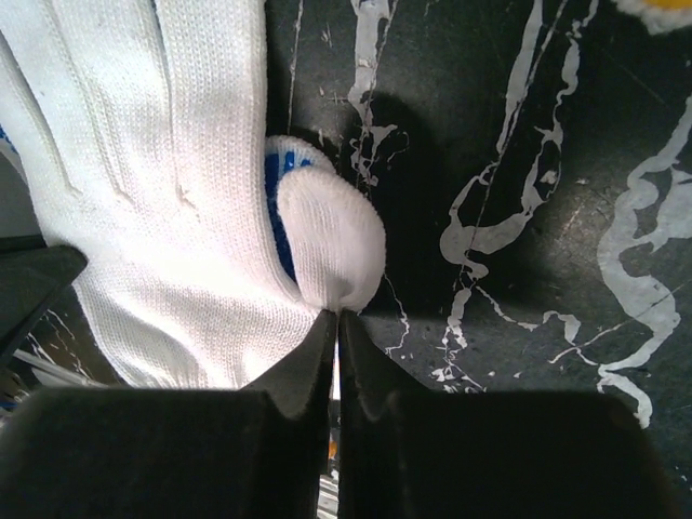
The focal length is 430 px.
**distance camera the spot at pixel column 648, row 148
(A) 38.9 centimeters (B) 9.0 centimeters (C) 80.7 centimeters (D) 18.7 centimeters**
(B)

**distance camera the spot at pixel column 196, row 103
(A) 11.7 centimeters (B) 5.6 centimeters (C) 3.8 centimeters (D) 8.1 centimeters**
(A)

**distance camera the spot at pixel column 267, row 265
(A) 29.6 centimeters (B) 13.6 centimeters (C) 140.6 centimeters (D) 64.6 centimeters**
(B)

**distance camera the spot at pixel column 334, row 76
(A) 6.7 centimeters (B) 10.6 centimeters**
(B)

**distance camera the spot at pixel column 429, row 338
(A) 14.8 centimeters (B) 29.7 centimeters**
(A)

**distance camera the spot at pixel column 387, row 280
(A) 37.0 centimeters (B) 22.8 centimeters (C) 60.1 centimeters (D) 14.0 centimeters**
(D)

